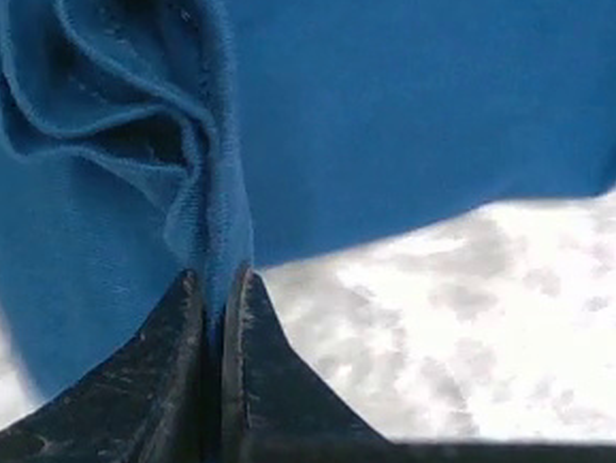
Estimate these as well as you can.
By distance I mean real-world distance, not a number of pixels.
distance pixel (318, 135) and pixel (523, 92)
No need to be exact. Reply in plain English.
6 cm or so.
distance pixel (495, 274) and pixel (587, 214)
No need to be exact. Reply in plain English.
4 cm or so.
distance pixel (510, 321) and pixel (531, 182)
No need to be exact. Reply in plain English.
5 cm or so.
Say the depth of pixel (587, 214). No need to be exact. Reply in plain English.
Pixel (587, 214) sits about 27 cm away.
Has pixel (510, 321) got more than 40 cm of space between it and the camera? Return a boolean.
False
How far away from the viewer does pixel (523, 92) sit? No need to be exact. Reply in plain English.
Estimated at 25 cm.
